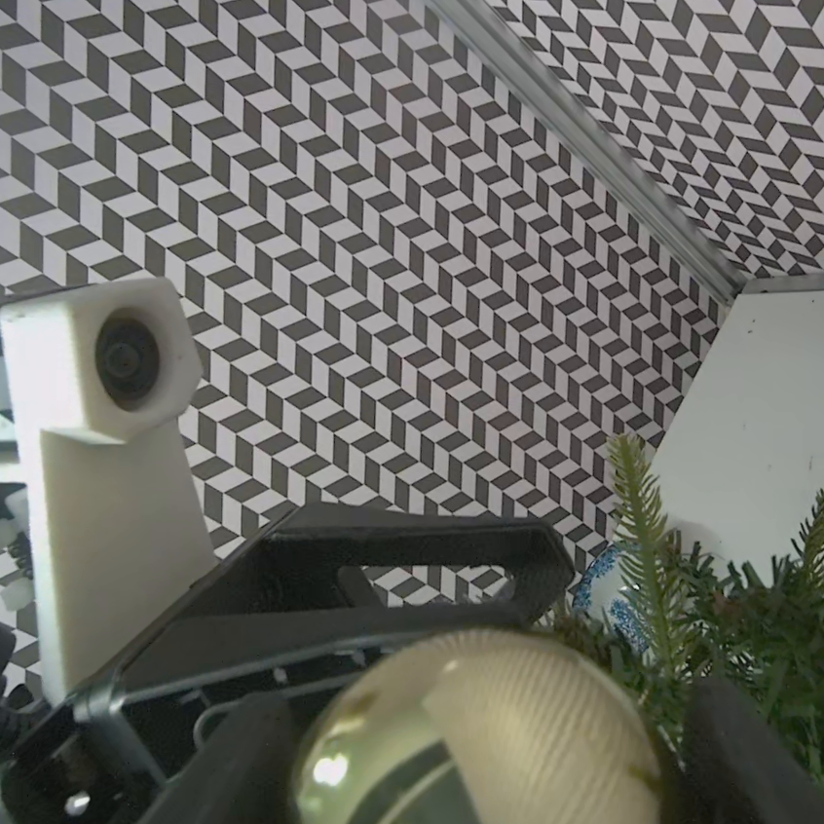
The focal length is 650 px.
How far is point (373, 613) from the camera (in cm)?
12.7
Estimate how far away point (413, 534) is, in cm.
15.7
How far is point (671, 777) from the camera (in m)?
0.074
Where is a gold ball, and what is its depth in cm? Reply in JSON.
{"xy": [481, 774], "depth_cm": 6.7}
